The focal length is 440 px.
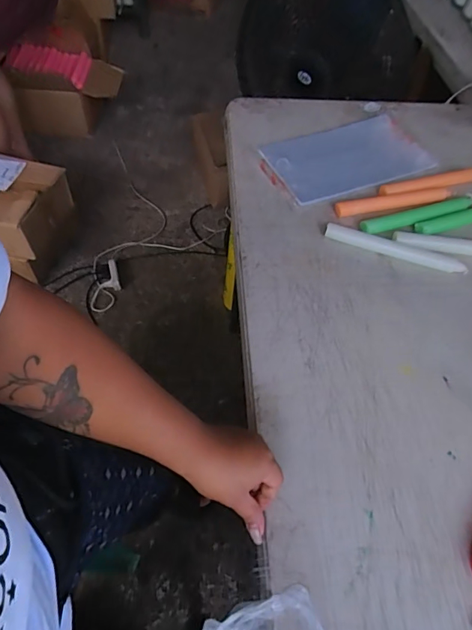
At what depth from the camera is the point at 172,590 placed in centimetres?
103.2

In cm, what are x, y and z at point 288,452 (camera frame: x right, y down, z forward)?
(5.7, 14.8, 48.0)

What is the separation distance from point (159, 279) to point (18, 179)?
1.762 feet

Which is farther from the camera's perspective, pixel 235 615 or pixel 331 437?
pixel 331 437

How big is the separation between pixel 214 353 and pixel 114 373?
1076 millimetres

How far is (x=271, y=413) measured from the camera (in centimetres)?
50.7

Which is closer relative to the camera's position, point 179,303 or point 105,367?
point 105,367

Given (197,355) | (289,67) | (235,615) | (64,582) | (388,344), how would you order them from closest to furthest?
(64,582) < (235,615) < (388,344) < (289,67) < (197,355)

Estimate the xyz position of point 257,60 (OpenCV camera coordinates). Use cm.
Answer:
(5.7, -68.0, 118.7)

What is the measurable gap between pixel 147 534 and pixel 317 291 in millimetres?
846

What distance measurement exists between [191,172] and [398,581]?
1.68 metres

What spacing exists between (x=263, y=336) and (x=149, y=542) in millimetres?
807

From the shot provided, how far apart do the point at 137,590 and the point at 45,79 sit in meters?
1.84

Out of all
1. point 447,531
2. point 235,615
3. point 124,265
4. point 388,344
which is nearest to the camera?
point 235,615

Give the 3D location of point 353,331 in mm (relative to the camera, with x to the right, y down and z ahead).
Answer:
(152, 21, 575)

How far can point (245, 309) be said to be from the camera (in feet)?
1.94

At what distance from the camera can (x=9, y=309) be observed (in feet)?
0.96

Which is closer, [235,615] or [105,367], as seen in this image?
[105,367]

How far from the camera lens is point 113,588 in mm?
1002

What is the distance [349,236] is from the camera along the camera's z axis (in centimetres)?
65.8

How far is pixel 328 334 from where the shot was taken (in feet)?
1.87

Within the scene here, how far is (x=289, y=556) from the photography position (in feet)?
1.39

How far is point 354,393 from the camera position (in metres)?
0.52
